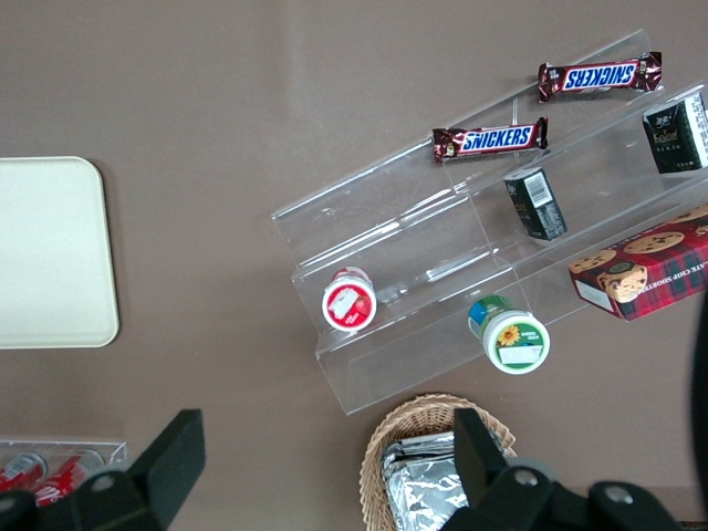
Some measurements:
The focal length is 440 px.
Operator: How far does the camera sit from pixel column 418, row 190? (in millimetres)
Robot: Approx. 553 mm
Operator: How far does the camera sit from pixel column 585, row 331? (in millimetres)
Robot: Approx. 583 mm
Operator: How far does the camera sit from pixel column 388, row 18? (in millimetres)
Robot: Approx. 521 mm
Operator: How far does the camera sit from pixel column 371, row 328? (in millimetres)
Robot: Approx. 508 mm
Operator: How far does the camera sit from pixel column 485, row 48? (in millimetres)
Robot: Approx. 526 mm
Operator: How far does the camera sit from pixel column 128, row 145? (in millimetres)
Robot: Approx. 550 mm
